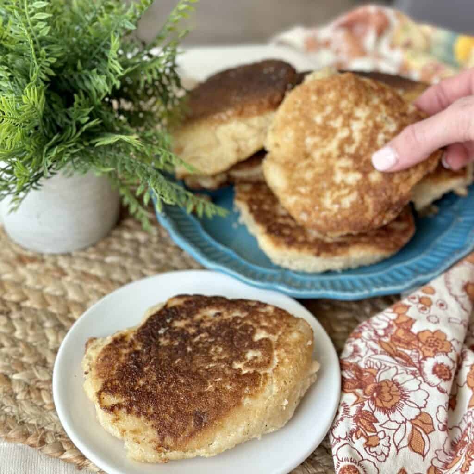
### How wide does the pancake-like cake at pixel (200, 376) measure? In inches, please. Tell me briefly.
The pancake-like cake at pixel (200, 376): about 4.6 inches.

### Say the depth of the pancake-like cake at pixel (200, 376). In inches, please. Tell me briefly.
Approximately 17.2 inches.

